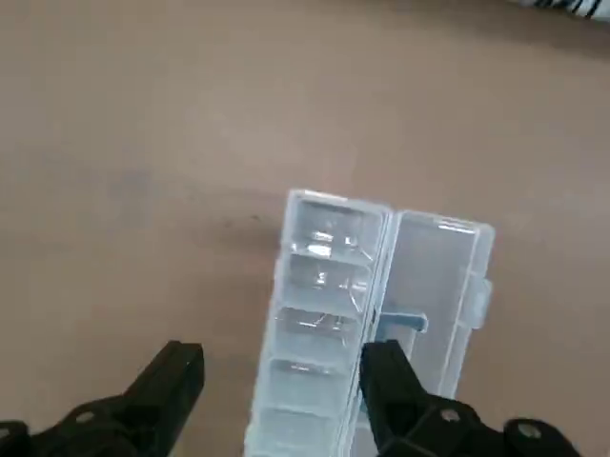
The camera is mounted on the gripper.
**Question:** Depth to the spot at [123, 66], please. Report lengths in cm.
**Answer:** 44.4

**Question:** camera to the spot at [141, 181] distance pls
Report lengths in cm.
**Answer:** 45.9

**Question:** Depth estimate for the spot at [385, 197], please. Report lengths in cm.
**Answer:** 47.0

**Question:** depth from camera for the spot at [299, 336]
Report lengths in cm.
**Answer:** 46.0

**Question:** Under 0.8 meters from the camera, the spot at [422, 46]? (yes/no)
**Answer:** yes

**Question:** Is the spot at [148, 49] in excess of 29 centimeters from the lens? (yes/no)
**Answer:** yes

